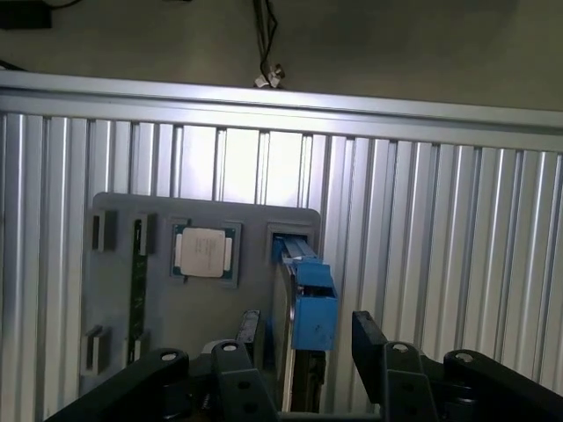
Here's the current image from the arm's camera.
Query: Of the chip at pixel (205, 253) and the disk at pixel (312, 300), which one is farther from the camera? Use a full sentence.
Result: Of the disk at pixel (312, 300) and the chip at pixel (205, 253), the one with the larger depth is the chip.
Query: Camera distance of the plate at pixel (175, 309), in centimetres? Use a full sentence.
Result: Seen from the camera, the plate at pixel (175, 309) lies at a depth of 31.5 centimetres.
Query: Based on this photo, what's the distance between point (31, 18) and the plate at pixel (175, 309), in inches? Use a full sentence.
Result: Between point (31, 18) and the plate at pixel (175, 309), the distance is 49.1 inches.
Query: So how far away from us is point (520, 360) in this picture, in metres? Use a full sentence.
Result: The depth of point (520, 360) is 0.330 metres.
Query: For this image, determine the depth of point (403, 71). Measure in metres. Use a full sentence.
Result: In camera coordinates, point (403, 71) has a depth of 1.102 metres.
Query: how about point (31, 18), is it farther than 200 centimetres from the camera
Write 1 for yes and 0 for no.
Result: 0
